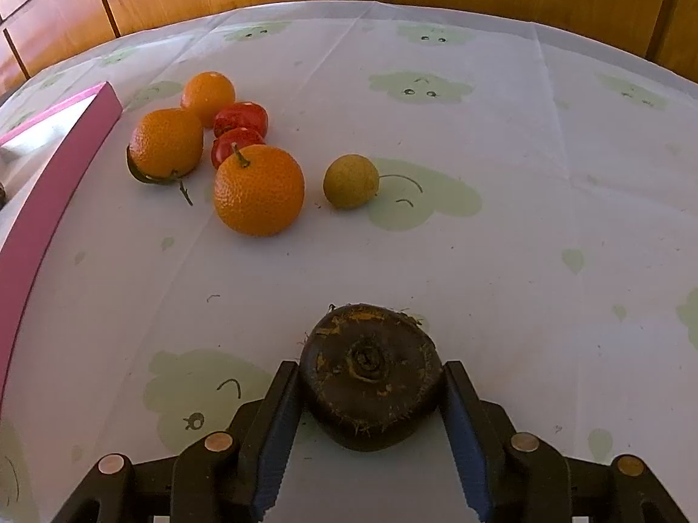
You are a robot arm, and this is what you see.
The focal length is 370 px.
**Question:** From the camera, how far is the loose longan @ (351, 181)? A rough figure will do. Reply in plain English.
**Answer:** The loose longan @ (351, 181) sits 15 cm from the camera.

